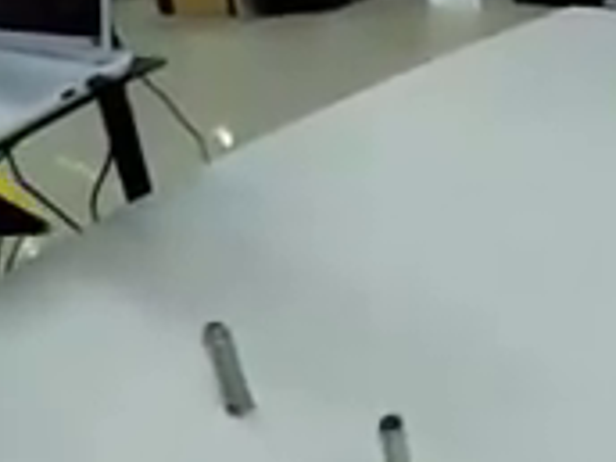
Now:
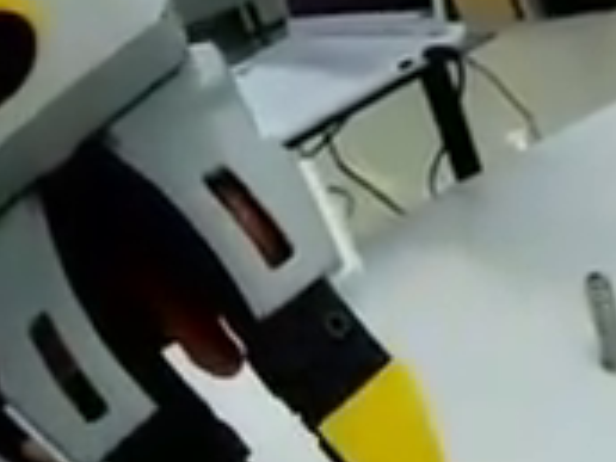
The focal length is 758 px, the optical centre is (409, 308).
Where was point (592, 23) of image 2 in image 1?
[304, 23]
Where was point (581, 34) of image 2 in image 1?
[292, 34]
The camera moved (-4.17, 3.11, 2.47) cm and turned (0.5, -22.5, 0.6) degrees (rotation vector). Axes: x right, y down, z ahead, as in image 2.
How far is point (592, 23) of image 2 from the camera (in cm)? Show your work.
Match in image 1: (304, 23)
Lens distortion: too large to triangulate
Depth by eye ≈ 448.0 cm
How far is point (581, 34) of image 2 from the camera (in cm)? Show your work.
Match in image 1: (292, 34)
Lens distortion: too large to triangulate
Depth by eye ≈ 426.3 cm
